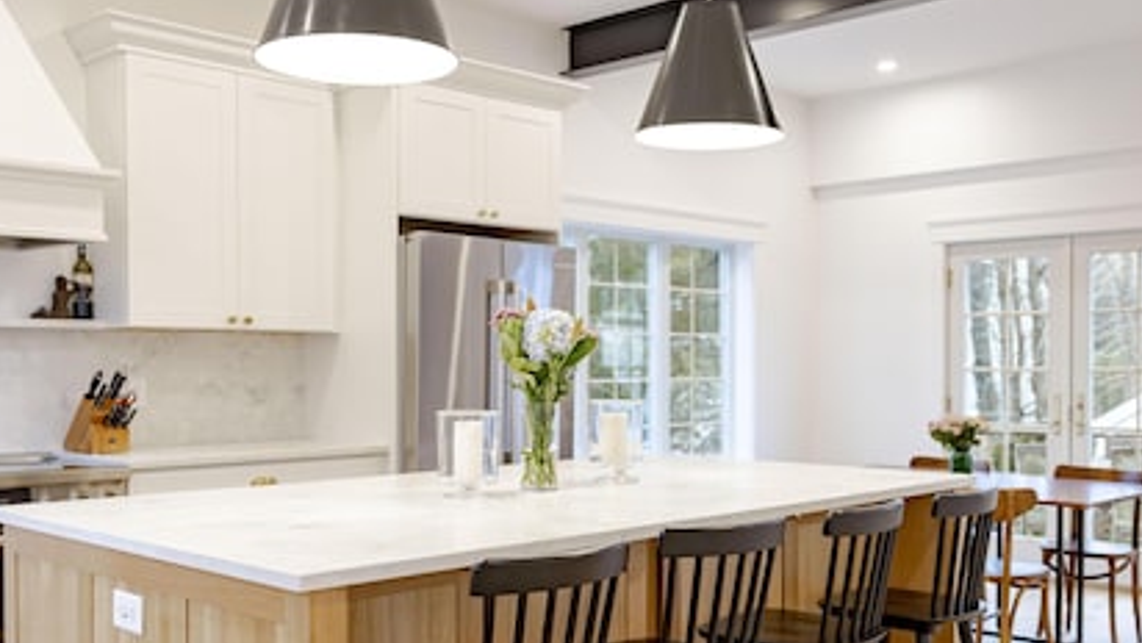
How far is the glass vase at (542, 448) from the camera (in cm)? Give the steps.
Edges: (543, 399), (538, 490)
Real span: about 22.8 cm
Apparent span = sqrt((543 - 538)^2 + (490 - 399)^2) = 91 px
Focal length: about 1320 px
Depth = focal length * real span / apparent span = 1320 * 22.8 / 91 = 330.7 cm
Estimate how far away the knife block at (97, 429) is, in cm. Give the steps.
Edges: (63, 440), (131, 440)
Real span: about 24.5 cm
Apparent span = 131 - 63 = 68 px
Depth = focal length * real span / apparent span = 1320 * 24.5 / 68 = 475.6 cm
